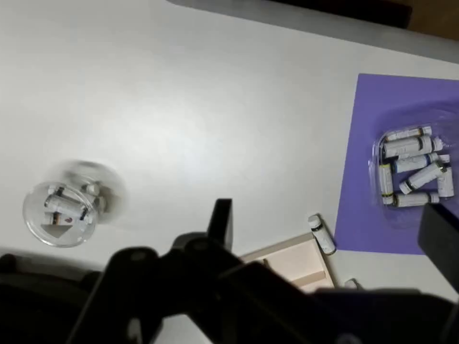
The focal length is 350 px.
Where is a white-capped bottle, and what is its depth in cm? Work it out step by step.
Pixel: (319, 231)
Opposite edges: (311, 216), (331, 254)
Span in the image = √((331 - 311)² + (254 - 216)²) = 43 px
Physical span ≈ 8.1 cm
Depth = focal length × physical span / span in the image = 350 × 8.1 / 43 = 65.9 cm
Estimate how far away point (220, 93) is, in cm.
58.7
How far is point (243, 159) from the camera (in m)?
0.622
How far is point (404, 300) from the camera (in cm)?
9.4
